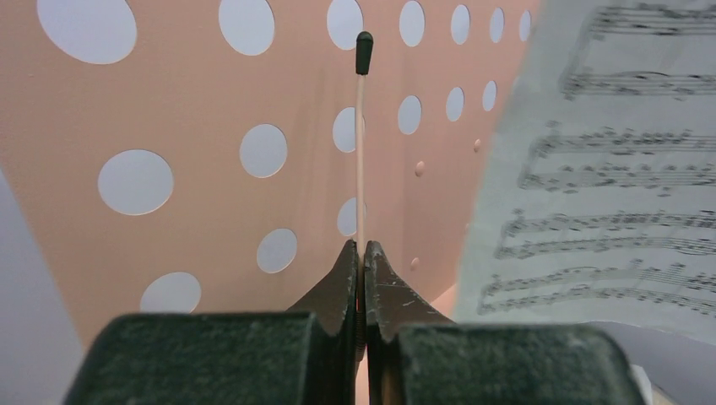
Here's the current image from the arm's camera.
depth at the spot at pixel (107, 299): 0.12 m
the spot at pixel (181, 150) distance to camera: 0.12 m
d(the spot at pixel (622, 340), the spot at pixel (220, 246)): 0.98 m
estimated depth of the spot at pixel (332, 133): 0.15 m
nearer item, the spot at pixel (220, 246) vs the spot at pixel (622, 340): The spot at pixel (220, 246)
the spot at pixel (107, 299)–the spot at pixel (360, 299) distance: 0.09 m
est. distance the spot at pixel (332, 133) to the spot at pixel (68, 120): 0.09 m
